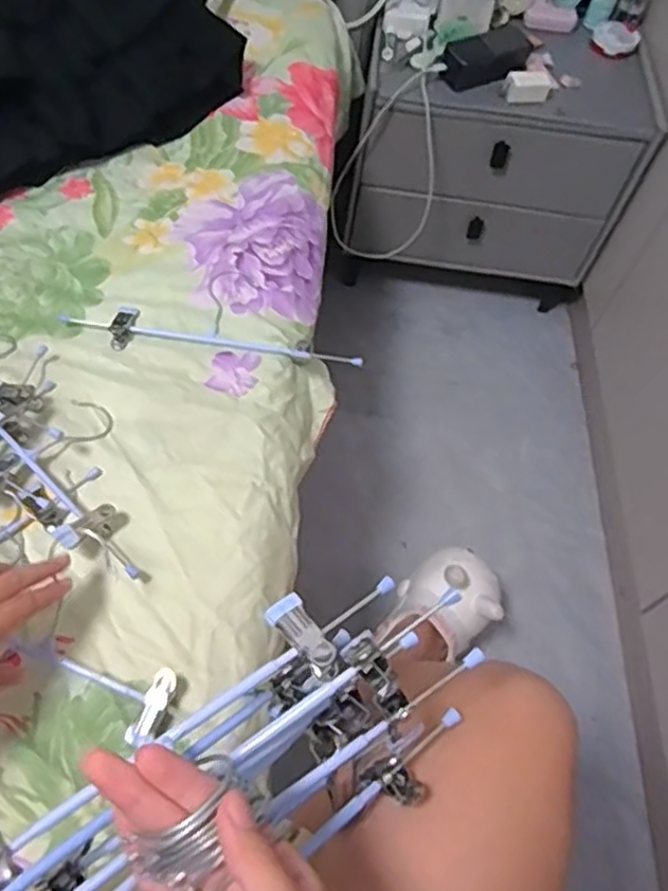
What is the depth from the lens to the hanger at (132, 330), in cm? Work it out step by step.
Edges: (60, 319), (362, 366)
True size across the line of sight: about 31.3 cm
Size in the image = sqrt((362 - 60)^2 + (366 - 319)^2) = 306 px
Focal length: about 720 px
Distance from the camera = focal length * true size / size in the image = 720 * 31.3 / 306 = 73.6 cm
